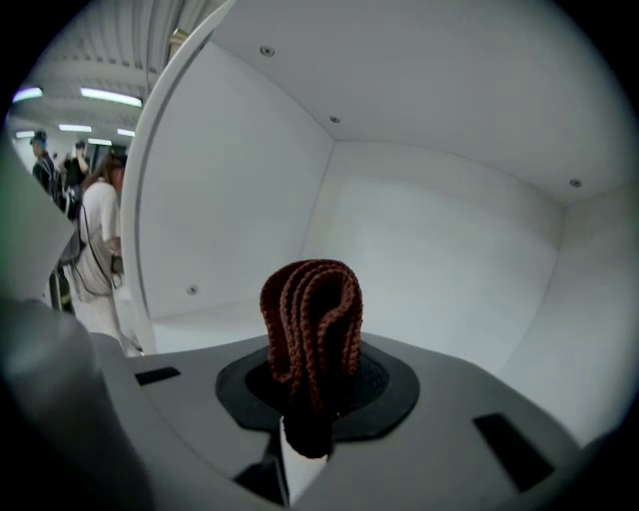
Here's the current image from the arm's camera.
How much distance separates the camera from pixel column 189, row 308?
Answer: 6.1 inches
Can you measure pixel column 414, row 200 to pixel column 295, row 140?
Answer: 7.5 inches
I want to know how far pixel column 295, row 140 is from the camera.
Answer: 7.3 inches
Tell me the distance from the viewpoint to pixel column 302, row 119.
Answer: 6.9 inches
